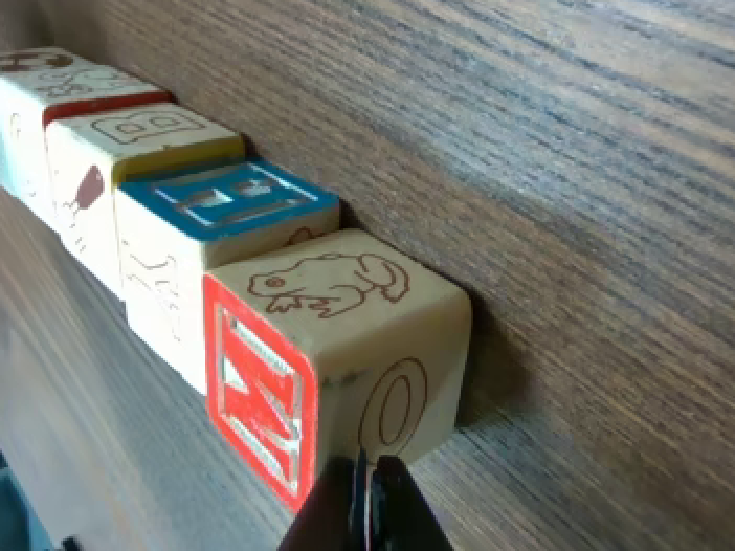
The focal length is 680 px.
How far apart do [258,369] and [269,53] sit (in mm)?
60

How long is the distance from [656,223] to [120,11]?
0.443ft

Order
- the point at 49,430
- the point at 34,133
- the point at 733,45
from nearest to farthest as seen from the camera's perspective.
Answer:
the point at 733,45, the point at 34,133, the point at 49,430

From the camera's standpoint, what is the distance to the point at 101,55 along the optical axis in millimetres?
174

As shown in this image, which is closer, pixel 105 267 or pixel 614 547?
pixel 614 547

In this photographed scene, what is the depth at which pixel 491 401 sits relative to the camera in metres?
0.111

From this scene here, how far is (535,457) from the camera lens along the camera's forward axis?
4.27 inches

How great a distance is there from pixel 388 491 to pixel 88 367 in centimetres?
21.6

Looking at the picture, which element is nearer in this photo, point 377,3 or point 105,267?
point 377,3

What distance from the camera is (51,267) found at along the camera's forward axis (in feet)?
0.860

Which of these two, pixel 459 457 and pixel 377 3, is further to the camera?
pixel 459 457

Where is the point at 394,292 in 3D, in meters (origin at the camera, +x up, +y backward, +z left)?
(-0.002, -0.103, -0.004)

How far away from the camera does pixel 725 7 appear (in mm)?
68

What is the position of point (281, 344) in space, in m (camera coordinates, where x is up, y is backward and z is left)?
(-0.009, -0.092, 0.012)

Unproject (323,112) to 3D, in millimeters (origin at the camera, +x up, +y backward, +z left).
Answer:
(29, -118, 8)

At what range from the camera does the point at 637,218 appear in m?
0.083

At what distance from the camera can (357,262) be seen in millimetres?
110

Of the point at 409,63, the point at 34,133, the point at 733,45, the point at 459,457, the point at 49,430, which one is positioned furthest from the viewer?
the point at 49,430

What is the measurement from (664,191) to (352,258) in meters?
0.050

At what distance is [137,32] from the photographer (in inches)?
6.16

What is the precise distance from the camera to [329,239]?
0.383ft

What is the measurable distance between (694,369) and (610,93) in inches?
1.40

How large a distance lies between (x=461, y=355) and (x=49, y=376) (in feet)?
0.875
